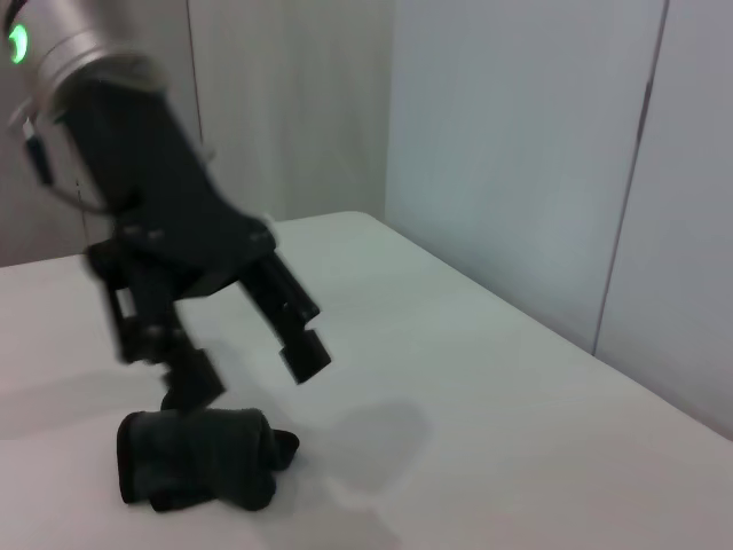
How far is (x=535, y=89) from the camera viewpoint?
2.095ft

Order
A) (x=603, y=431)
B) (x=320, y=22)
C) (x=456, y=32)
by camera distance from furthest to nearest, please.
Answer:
(x=320, y=22)
(x=456, y=32)
(x=603, y=431)

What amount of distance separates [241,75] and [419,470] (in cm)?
120.3

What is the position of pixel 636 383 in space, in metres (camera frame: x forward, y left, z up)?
(0.563, -0.211, -0.086)

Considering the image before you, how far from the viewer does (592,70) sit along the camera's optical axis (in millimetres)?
579

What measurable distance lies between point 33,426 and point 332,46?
817mm

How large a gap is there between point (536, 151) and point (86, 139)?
445 millimetres

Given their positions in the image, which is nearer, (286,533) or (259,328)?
(286,533)

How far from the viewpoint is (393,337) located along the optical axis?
2.021 feet

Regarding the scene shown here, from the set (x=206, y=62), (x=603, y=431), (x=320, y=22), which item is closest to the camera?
(x=603, y=431)

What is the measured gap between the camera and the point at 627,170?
0.569 m

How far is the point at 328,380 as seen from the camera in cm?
55.3

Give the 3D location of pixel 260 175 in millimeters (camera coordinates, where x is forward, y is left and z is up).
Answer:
(1498, 246, 218)

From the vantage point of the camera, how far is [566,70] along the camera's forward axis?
0.602 metres

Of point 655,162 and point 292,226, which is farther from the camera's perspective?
point 292,226

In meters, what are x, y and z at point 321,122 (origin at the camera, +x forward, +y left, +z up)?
(1.194, 0.091, 0.267)

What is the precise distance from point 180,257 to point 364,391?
263 mm

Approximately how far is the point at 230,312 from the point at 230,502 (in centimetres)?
25.1

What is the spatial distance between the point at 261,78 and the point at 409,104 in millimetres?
646

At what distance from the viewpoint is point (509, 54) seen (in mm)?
659

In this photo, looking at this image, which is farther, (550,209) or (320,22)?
(320,22)

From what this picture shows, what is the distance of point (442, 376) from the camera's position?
562 millimetres

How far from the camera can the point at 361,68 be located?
1074mm
